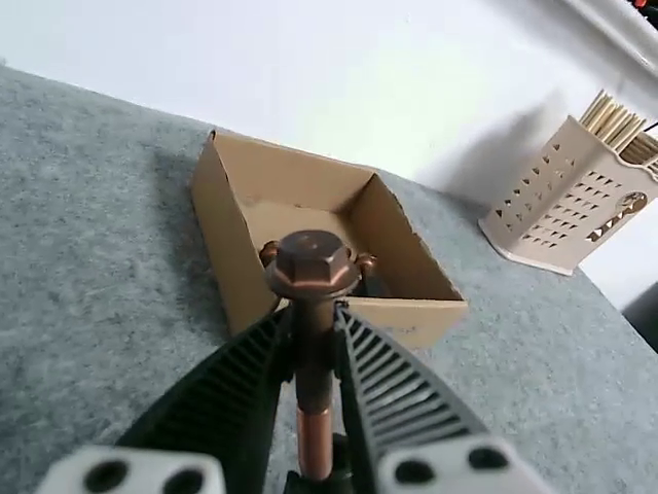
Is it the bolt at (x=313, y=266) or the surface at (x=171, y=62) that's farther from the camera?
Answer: The surface at (x=171, y=62)
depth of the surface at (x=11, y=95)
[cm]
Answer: 31.7 centimeters
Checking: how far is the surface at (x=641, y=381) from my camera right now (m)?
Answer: 0.483 meters
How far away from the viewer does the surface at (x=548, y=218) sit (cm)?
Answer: 51.2 centimeters
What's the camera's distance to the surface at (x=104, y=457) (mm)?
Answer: 74 millimeters
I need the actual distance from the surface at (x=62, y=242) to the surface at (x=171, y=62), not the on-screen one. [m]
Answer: 0.194 meters
